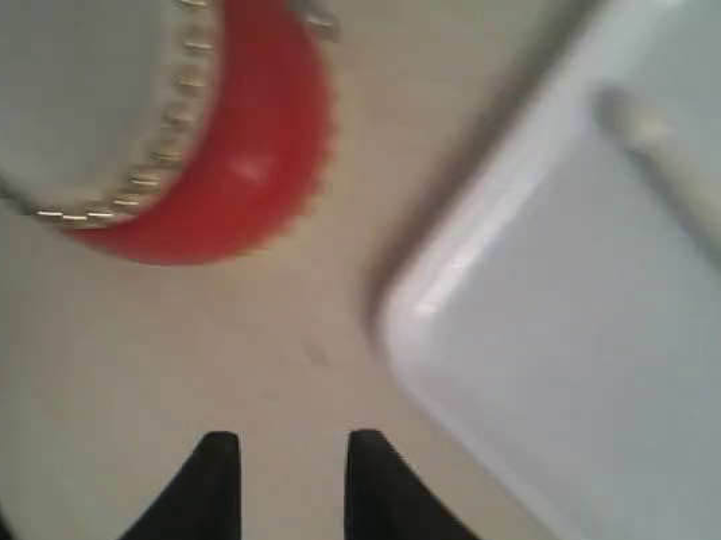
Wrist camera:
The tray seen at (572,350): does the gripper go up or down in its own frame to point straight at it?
Down

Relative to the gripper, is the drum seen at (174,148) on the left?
Yes

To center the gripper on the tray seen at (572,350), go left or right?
Right

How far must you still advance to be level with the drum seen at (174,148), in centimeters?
11.6 centimeters

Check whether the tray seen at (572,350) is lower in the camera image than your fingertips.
No

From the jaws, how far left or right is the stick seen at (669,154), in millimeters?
132 millimeters right

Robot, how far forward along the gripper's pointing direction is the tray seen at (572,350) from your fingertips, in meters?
0.120 meters

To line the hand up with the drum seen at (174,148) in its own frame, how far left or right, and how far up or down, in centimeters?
3.6 centimeters left, 4.4 centimeters up

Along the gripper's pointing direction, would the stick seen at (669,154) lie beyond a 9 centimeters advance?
Yes

